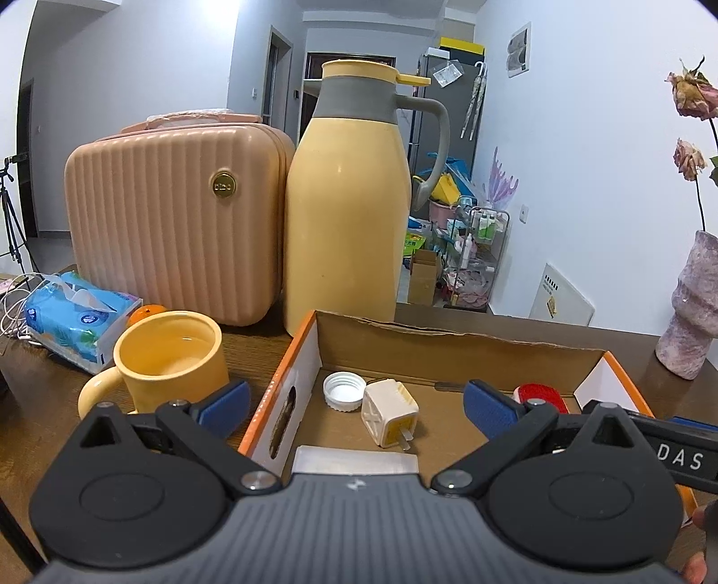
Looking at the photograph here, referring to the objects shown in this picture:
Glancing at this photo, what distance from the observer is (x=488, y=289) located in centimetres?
198.1

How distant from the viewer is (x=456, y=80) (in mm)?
2253

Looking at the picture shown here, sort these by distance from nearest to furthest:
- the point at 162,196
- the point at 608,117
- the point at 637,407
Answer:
the point at 637,407 → the point at 162,196 → the point at 608,117

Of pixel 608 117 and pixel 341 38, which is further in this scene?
pixel 341 38

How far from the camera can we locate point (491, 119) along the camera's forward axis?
6.964 feet

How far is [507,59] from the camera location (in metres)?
1.64

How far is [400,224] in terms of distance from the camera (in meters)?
0.35

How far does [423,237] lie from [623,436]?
8.453 ft

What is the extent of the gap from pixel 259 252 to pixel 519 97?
2023 millimetres

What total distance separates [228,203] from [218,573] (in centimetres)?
32.1

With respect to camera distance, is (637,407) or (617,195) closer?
(637,407)

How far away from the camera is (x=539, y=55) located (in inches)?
49.04

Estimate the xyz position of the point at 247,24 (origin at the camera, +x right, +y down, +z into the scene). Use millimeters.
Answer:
(-884, -2210, 1901)

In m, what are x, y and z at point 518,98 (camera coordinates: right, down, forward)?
(0.977, -1.228, 1.609)

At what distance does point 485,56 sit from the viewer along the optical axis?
2146 mm

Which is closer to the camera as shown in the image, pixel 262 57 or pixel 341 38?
pixel 262 57

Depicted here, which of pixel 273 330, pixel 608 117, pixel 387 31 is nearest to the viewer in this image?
pixel 273 330

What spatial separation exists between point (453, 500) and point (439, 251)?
238.9cm

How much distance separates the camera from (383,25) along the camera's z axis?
10.641 ft

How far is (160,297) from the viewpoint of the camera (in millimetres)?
356

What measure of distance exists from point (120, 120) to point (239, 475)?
10.690 feet

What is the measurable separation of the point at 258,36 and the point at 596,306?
3.11 meters

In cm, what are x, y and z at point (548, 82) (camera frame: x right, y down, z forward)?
(95.1, -108.2, 121.2)
